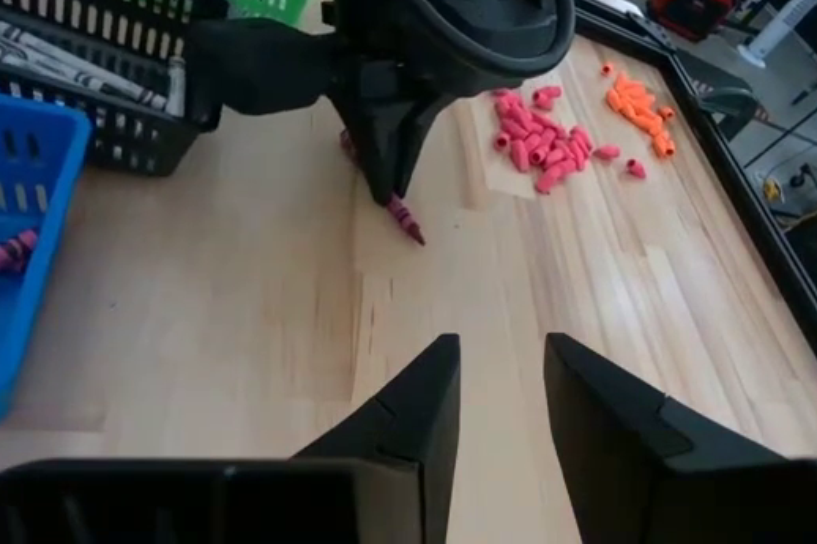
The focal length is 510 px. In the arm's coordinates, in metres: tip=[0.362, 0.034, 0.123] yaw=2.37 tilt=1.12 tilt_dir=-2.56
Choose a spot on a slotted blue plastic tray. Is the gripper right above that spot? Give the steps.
Slotted blue plastic tray: pixel (22, 136)
Going straight down, the gripper lands at: (347, 511)
Error right in the image ≈ -0.153 m
Error up in the image ≈ 0.103 m
Image right, in the arm's axes = (cos(yaw), sin(yaw)) = (cos(2.37), sin(2.37)) = (-0.717, 0.697)
Image up, in the arm's axes = (-sin(yaw), cos(yaw)) = (-0.697, -0.717)
Move = error right · image right + error up · image up = -0.153 · (-0.717, 0.697) + 0.103 · (-0.697, -0.717) = (0.038, -0.180) m
Target = tip + move = (0.362, 0.034) + (0.038, -0.180) = (0.400, -0.146) m
Length of the move = √(0.038² + (-0.180)²) = 0.184 m
Lined up (within 0.02 m)? 0.184 ≥ 0.02, so no
